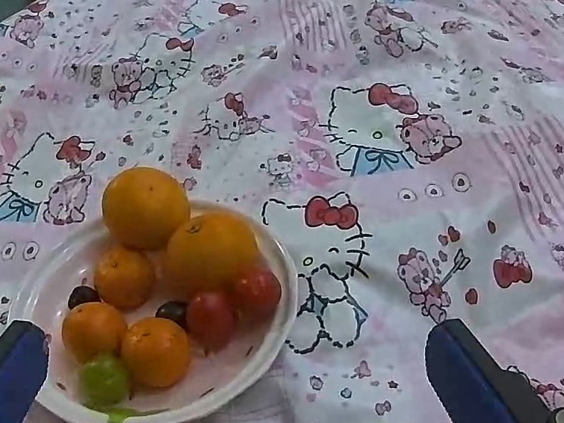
> Drawing a vertical divider line midway between the tomato at pixel (211, 318) and the green grape at pixel (103, 376), which side of it is the tomato at pixel (211, 318) on, left or right?
(A) right (B) left
A
> Pulling the green grape at pixel (103, 376) to centre it in the picture: is the leading edge its right or left side?
(A) left (B) right
B
